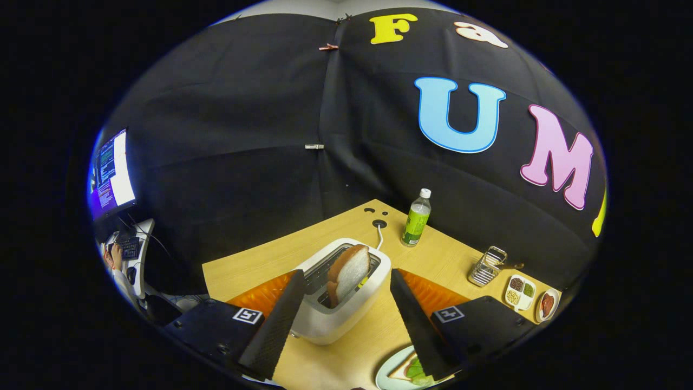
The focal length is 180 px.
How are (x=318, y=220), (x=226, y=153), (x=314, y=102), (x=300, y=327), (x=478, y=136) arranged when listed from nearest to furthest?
(x=300, y=327) → (x=478, y=136) → (x=226, y=153) → (x=314, y=102) → (x=318, y=220)

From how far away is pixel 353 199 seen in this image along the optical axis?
3.493 ft

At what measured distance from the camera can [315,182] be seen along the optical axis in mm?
1059

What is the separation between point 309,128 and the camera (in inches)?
34.96

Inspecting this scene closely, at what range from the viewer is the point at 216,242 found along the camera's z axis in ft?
2.294

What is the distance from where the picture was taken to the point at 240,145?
65.7 centimetres

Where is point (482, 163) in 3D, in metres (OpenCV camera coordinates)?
(0.456, -0.155, 0.479)

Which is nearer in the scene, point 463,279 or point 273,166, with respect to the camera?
point 463,279

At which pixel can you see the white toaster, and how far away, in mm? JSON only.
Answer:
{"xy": [342, 307], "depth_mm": 201}

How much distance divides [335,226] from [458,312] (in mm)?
606

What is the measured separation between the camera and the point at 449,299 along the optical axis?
0.272ft

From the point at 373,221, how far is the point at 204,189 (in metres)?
0.772

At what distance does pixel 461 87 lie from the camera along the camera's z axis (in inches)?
15.91

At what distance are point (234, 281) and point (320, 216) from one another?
0.841 metres

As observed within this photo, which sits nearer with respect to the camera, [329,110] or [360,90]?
[360,90]

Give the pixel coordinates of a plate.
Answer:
(384, 371)

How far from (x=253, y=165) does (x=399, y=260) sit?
0.777 meters

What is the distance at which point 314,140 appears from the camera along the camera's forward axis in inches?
37.10

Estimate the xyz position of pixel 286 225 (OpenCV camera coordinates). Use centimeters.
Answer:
(-38.9, 15.6, 100.5)
